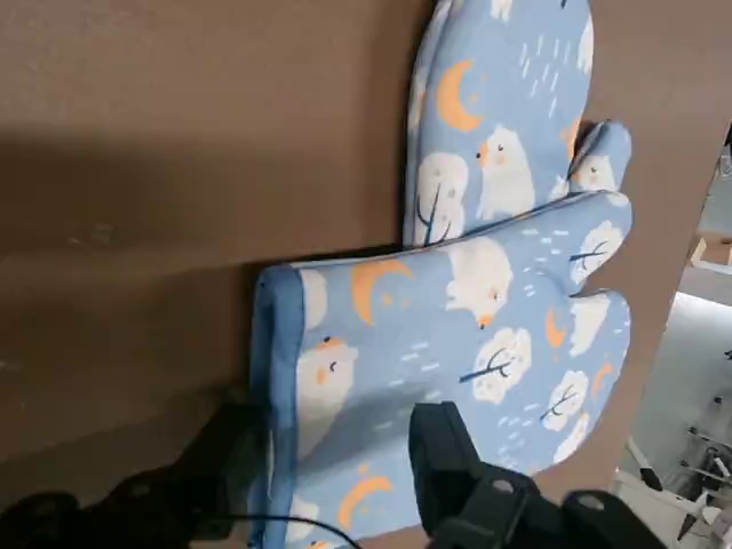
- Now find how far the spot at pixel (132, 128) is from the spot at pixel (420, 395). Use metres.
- Looks like 0.132 m.
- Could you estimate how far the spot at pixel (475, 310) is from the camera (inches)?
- The depth is 7.0 in.
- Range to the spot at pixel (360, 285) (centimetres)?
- It's 14.3 cm away.
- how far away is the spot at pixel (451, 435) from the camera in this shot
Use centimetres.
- It's 12.3 cm away.
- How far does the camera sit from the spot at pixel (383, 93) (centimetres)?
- Its depth is about 16.3 cm.
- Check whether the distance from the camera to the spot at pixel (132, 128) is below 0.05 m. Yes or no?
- no
